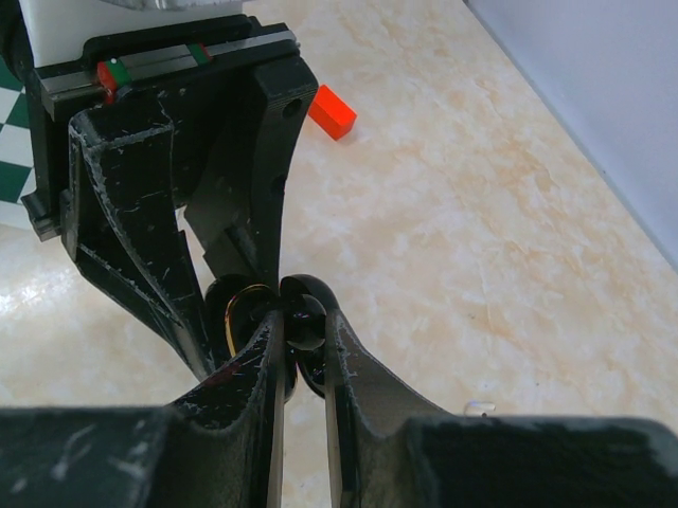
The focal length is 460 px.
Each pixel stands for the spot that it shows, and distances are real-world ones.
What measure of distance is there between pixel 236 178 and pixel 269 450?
107 millimetres

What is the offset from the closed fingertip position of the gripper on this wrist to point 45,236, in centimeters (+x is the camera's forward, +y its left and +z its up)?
(2.3, 10.4, 2.8)

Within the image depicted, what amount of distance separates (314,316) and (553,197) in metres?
0.469

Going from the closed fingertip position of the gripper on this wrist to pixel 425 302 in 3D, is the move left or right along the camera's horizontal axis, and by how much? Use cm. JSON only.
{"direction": "right", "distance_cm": 9.2}

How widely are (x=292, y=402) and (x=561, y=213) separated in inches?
14.49

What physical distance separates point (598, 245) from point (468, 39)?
0.999ft

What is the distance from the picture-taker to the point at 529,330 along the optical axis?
0.457 meters

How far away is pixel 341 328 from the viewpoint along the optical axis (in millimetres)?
124

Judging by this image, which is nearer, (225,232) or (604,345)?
(225,232)

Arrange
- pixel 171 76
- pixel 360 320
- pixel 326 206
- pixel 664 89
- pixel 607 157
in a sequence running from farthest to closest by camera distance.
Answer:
pixel 607 157
pixel 664 89
pixel 326 206
pixel 360 320
pixel 171 76

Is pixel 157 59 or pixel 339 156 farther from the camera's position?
pixel 339 156

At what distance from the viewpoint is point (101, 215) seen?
0.151 m

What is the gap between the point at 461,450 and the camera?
0.032 m

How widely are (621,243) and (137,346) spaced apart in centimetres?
52.1

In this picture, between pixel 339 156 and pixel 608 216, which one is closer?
pixel 339 156

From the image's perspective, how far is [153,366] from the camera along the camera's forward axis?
356 mm

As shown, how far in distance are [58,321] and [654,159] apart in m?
0.635

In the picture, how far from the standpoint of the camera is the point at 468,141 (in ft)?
1.743

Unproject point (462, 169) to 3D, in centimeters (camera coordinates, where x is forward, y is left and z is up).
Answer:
(51.2, -13.6, 9.3)

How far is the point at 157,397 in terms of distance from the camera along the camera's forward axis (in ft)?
1.147

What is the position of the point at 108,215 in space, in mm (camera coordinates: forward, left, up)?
(123, 63, 11)

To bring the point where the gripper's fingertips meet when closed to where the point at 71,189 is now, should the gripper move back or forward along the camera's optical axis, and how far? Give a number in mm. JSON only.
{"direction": "back", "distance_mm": 18}

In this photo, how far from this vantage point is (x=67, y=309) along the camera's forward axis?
356mm

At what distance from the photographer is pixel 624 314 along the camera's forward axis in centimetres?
49.5

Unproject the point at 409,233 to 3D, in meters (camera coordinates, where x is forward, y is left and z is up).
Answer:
(0.464, -0.070, 0.021)

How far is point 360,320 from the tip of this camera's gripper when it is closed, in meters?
0.272

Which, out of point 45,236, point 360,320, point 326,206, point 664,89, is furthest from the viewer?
point 664,89
